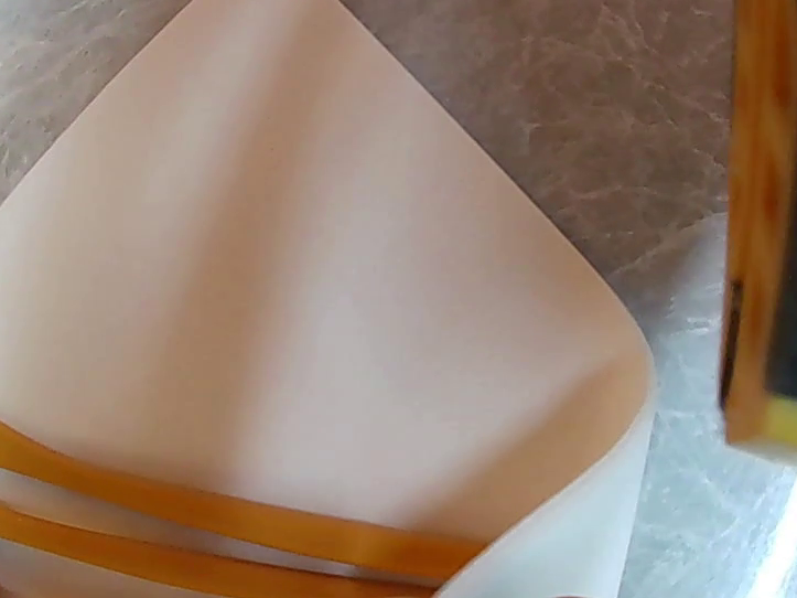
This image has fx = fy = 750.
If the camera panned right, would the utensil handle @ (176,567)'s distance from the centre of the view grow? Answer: Yes
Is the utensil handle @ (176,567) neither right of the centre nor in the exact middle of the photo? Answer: Yes
